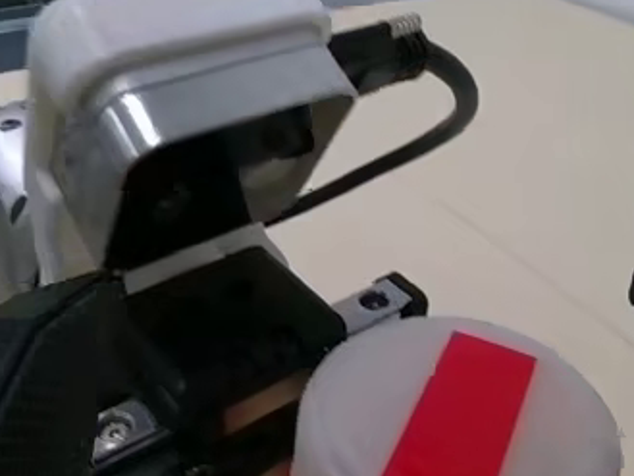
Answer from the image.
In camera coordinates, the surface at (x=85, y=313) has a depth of 8.7cm.
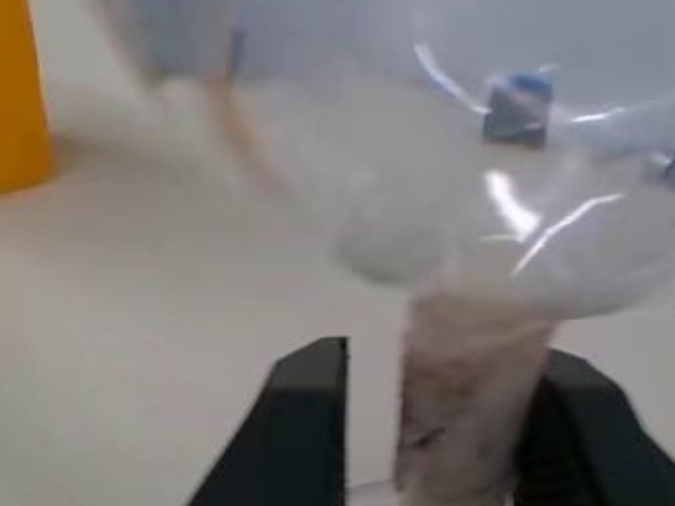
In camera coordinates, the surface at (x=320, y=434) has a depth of 7.1cm.
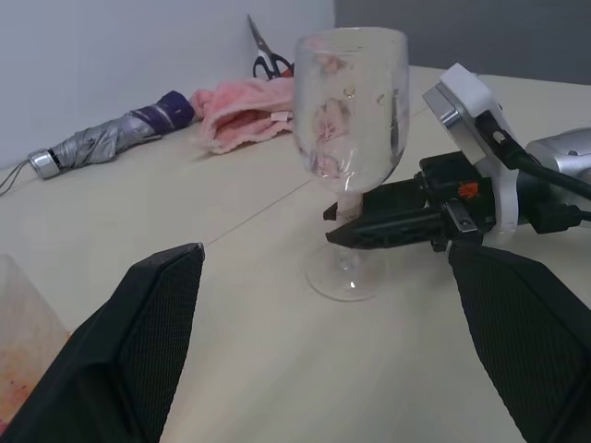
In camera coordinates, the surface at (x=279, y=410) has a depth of 20.7cm.
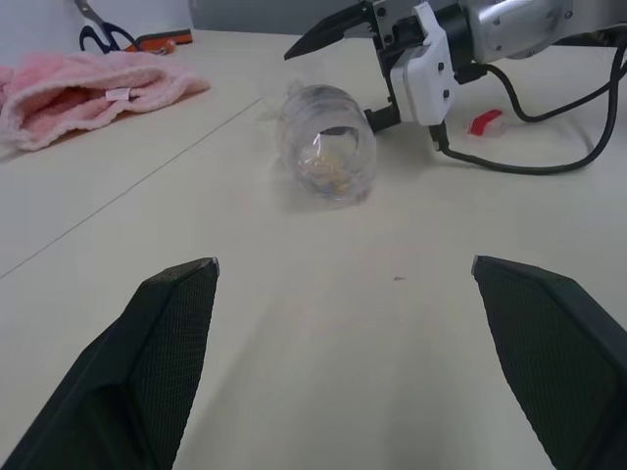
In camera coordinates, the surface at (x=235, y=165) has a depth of 32.3cm.
